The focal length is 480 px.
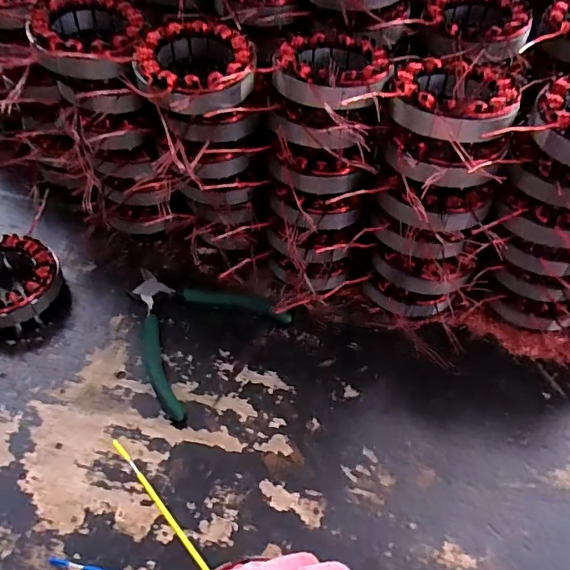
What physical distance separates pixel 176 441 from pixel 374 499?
0.480 feet

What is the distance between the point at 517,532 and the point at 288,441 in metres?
0.164

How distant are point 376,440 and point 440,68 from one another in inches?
11.04

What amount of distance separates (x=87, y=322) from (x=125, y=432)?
11.5 cm

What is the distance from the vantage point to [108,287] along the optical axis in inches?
17.51

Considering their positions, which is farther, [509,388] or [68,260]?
[68,260]

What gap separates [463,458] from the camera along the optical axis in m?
0.355

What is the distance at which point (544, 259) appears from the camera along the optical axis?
36.6cm

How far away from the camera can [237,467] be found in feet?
1.120

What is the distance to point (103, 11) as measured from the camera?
390 mm

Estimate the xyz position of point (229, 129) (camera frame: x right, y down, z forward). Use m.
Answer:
(-0.042, -0.120, 0.372)

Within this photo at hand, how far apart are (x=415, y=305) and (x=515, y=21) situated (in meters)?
0.242

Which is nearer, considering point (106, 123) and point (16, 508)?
point (16, 508)

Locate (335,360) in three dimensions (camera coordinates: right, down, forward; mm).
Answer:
(42, 63, 403)

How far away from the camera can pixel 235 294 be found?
1.460 feet

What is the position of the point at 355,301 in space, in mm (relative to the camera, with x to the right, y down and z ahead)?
(64, 15, 442)

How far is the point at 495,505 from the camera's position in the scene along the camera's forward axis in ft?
1.094

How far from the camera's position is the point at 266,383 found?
38.7 cm

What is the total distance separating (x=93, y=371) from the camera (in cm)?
38.6

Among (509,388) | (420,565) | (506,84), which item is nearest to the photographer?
(420,565)

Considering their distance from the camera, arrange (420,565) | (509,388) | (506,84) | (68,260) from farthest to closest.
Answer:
(68,260), (509,388), (506,84), (420,565)

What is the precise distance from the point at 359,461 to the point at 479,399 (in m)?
0.114
